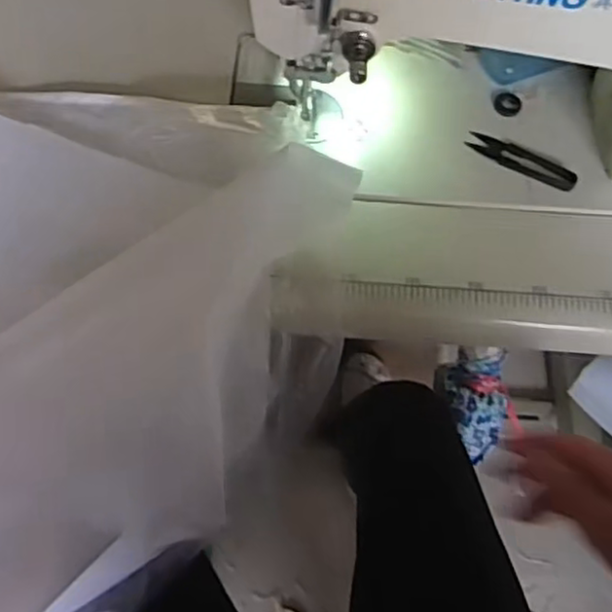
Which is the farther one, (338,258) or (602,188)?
(602,188)

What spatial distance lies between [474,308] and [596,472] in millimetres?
156

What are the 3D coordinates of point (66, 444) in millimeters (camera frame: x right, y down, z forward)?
(-167, 96, 480)

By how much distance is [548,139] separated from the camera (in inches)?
24.23

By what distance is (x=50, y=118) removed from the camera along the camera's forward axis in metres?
0.57

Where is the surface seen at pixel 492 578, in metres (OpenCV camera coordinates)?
(0.169, 0.246, 0.629)

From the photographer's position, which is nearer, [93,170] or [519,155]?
[93,170]

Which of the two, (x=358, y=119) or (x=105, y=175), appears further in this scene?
(x=358, y=119)

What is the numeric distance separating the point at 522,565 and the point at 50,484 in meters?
0.92

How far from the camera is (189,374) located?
515 mm

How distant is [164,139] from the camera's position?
54.2 centimetres

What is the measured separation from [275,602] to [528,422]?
54.9cm

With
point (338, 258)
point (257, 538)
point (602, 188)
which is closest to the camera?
point (338, 258)

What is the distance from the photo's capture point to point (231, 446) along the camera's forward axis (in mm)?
552

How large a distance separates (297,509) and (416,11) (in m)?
0.92

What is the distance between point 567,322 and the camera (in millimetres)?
551

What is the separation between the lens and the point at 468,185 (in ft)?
1.93

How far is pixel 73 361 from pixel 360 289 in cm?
22.2

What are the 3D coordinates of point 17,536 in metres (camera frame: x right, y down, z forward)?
(-0.196, 0.156, 0.468)

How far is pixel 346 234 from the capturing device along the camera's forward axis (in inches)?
21.07

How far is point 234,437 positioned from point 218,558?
688mm

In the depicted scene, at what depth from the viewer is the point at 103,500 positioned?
1.631ft

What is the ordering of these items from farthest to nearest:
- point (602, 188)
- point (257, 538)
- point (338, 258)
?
point (257, 538) → point (602, 188) → point (338, 258)
